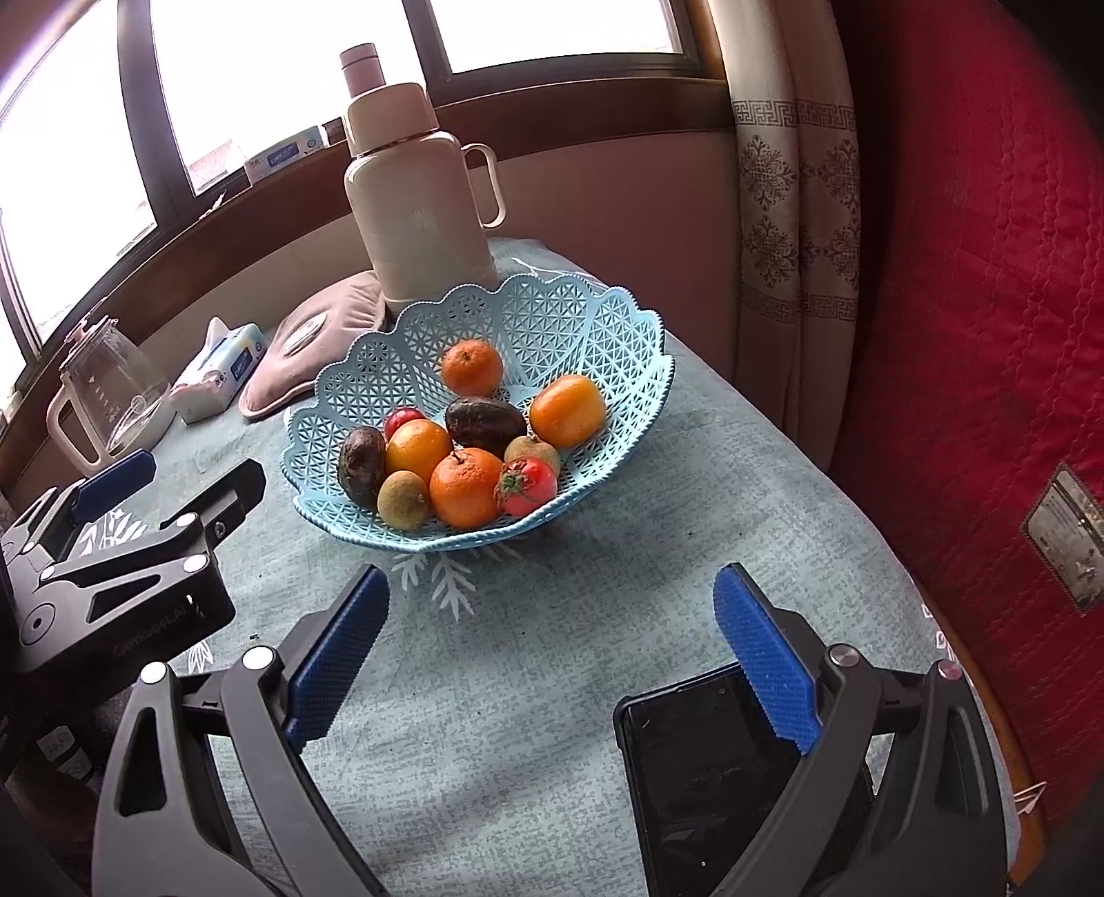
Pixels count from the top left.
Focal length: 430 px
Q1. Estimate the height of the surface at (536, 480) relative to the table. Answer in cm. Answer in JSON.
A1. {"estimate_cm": 3.4}

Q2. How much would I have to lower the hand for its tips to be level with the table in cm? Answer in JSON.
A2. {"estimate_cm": 4.6}

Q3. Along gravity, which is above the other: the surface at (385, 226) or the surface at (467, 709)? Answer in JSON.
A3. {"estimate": "surface at (385, 226)"}

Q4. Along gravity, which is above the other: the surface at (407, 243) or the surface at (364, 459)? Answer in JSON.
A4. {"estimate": "surface at (407, 243)"}

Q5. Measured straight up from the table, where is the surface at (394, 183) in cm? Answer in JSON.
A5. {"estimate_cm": 15.6}

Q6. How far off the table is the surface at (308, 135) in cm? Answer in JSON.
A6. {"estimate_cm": 28.7}

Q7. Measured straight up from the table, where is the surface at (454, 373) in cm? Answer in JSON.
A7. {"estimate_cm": 3.4}

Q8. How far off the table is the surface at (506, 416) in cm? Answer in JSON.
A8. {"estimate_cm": 3.4}

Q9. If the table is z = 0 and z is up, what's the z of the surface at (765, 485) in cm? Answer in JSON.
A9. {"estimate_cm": 0.0}

